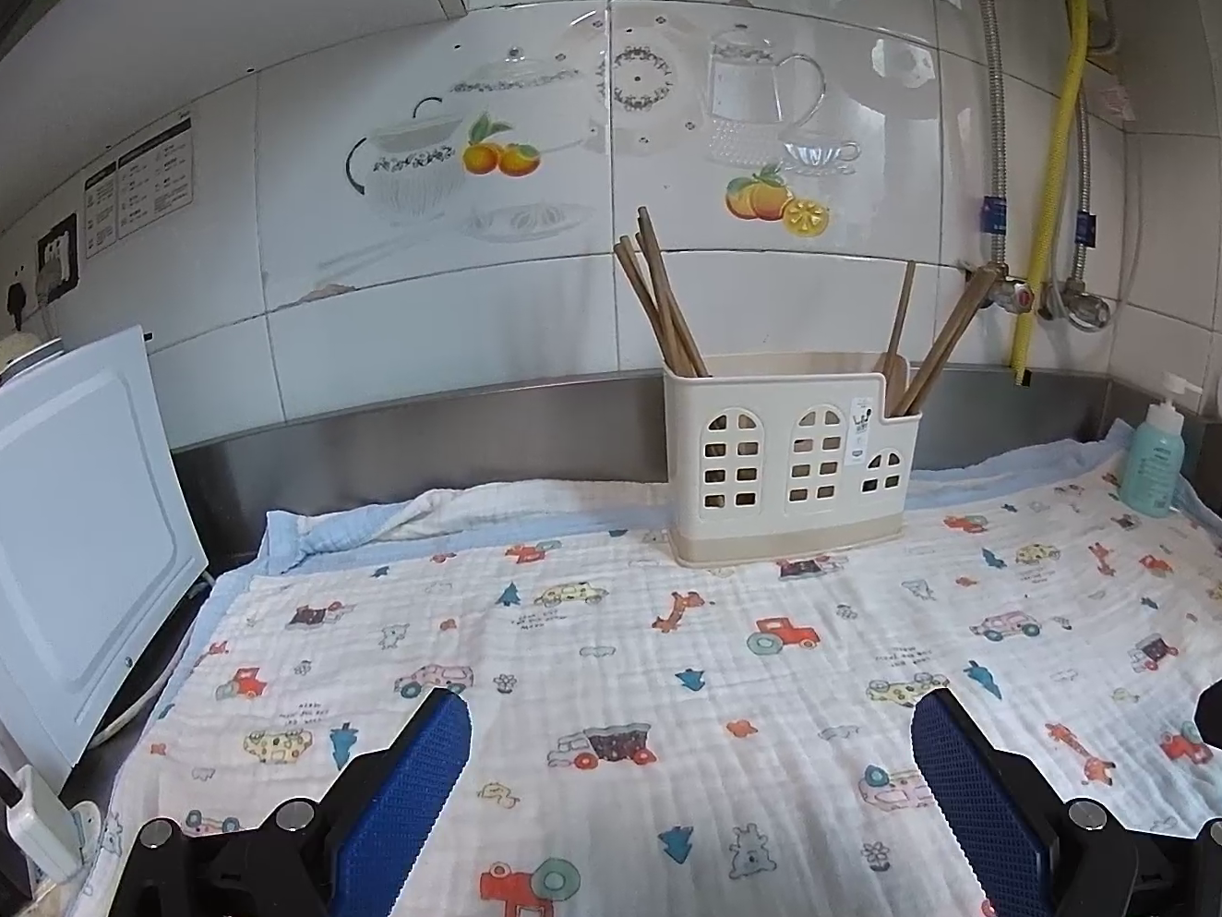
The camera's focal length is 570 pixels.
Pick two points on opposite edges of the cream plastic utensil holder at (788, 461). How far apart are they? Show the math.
Real size ≈ 15.5 cm
Edges: (790, 355), (797, 555)
Apparent size = √((797 - 790)² + (555 - 355)²) = 200 px
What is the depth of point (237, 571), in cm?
39.3
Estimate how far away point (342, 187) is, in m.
0.352
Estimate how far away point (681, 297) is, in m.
0.475
